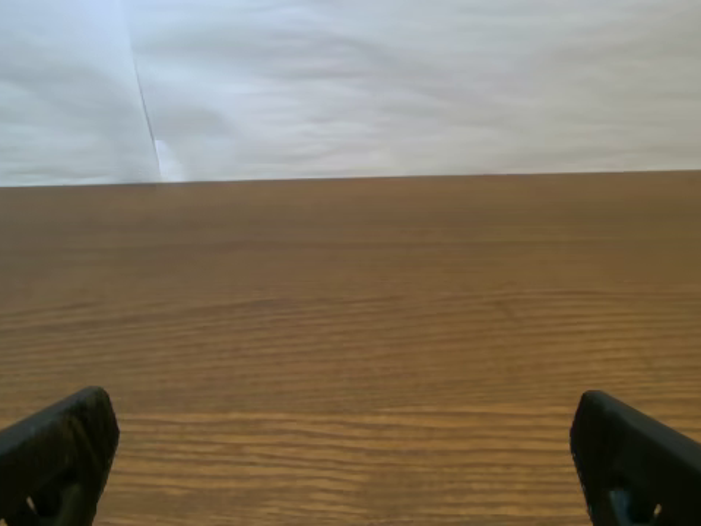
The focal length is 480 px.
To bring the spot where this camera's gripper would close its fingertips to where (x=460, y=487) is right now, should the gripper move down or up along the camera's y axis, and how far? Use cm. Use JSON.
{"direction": "down", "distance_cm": 9.3}

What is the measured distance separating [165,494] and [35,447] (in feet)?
0.703

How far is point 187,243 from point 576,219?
419 mm

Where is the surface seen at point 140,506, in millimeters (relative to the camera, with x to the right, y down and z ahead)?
(-113, 131, 253)

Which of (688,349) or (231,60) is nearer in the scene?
(688,349)

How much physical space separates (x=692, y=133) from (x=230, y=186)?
0.597 metres

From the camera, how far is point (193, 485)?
265 mm

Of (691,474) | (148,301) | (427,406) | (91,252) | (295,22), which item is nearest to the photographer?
(691,474)

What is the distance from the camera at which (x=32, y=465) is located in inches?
2.89

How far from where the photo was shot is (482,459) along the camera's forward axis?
0.279 m

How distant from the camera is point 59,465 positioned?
80mm

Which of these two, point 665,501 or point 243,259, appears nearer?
point 665,501

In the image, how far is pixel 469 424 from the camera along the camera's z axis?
0.300 metres

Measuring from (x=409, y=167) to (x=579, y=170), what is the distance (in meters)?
0.226

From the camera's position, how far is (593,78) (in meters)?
0.575

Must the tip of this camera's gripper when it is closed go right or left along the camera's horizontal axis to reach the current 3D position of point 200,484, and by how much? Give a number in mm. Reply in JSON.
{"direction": "left", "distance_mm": 83}

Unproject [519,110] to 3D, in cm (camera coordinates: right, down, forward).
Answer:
(20.7, -18.8, 59.3)

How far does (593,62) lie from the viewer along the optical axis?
1.850 ft

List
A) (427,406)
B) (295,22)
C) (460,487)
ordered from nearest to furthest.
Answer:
(460,487), (427,406), (295,22)

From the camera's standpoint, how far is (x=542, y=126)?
605mm

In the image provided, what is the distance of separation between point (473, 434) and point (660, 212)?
0.405 metres

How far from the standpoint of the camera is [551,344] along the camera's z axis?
36.2 cm

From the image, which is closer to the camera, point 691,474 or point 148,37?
point 691,474

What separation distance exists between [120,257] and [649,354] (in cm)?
47.0

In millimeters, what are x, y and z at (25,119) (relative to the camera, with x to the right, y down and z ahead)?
(-399, -177, 577)

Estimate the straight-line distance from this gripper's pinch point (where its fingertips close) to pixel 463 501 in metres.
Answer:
0.196

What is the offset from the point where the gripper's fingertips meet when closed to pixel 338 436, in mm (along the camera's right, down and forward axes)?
(-6, 76, 195)
